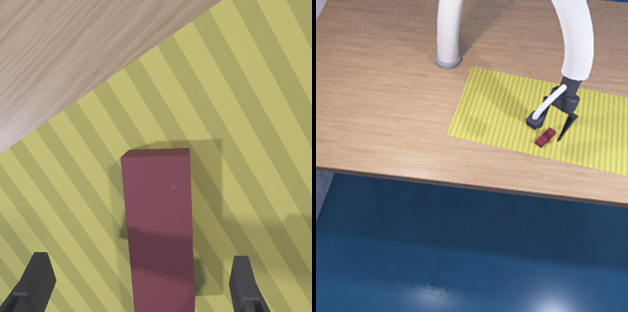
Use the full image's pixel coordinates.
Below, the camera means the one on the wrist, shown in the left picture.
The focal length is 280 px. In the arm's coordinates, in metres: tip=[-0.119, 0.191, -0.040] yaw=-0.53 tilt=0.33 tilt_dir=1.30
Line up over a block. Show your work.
Block: at (159, 228)
Going straight down, the gripper lands at: (146, 251)
Gap right in the image ≈ 0.006 m
Gap up in the image ≈ 0.010 m
Image right, in the arm's axes = (cos(yaw), sin(yaw)) = (cos(-0.53), sin(-0.53)) = (0.863, -0.506)
Image up, in the arm's axes = (-sin(yaw), cos(yaw)) = (0.506, 0.863)
Move = gap right * image right + gap up * image up = 0.006 * (0.863, -0.506) + 0.010 * (0.506, 0.863) = (0.010, 0.006) m
New position = tip + move = (-0.119, 0.191) + (0.010, 0.006) = (-0.109, 0.197) m
Distance to move = sqrt(0.010^2 + 0.006^2) = 0.012 m
Lined up already (within 0.02 m)? 0.012 < 0.02, so yes
